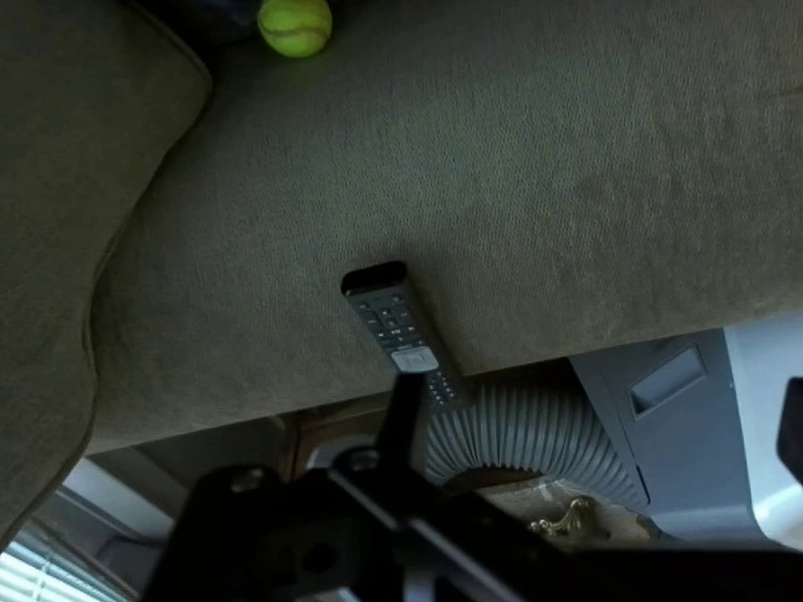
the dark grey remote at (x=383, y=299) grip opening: 4.3 cm
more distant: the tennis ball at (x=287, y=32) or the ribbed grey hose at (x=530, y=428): the ribbed grey hose
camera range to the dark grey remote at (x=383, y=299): 49.3 cm
